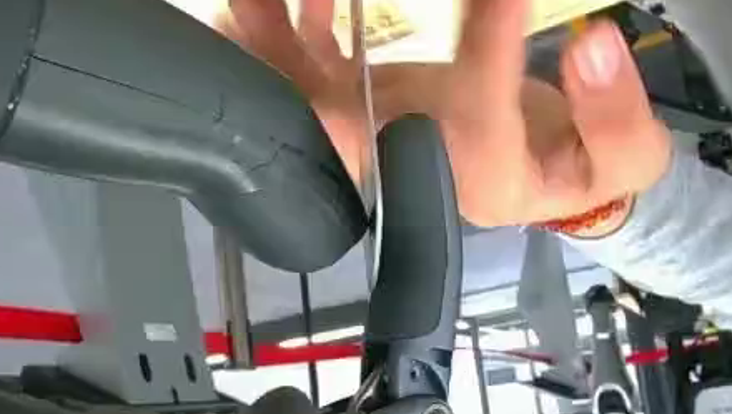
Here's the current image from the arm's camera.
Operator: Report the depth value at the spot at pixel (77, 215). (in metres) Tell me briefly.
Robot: It's 1.23 m away.
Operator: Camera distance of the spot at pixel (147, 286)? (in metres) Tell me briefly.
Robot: I'd say 1.22 m.
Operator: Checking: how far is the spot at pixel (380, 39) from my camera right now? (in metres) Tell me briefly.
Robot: 0.63 m or so.
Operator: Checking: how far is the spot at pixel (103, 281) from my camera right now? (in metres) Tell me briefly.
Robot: It's roughly 1.16 m from the lens.
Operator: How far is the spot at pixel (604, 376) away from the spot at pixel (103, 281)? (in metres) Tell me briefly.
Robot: My estimate is 1.28 m.
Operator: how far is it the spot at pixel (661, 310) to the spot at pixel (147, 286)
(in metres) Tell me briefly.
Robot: About 1.22 m.
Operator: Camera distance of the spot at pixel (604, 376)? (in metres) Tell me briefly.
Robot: About 1.83 m from the camera.
